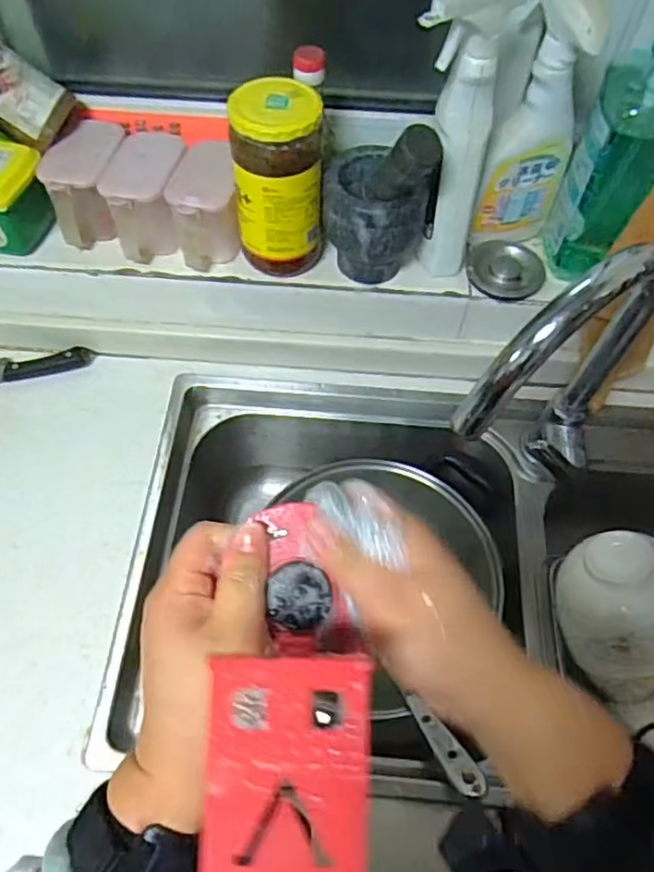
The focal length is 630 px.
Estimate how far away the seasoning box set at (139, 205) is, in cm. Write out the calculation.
Endpoints: (37, 176), (235, 210)
Real size ≈ 21.4 cm
Size in the image = √((235 − 37)² + (210 − 176)²) = 201 px
Distance = focal length × real size ÷ size in the image = 630 × 21.4 ÷ 201 = 67.1 cm
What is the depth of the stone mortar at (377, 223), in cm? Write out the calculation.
Endpoints: (375, 146), (375, 286)
Real size ≈ 14.2 cm
Size in the image = 286 − 146 = 140 px
Distance = focal length × real size ÷ size in the image = 630 × 14.2 ÷ 140 = 63.9 cm
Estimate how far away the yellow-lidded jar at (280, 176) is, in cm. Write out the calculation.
Endpoints: (276, 77), (274, 276)
Real size ≈ 19.5 cm
Size in the image = √((276 − 274)² + (276 − 77)²) = 199 px
Distance = focal length × real size ÷ size in the image = 630 × 19.5 ÷ 199 = 61.7 cm
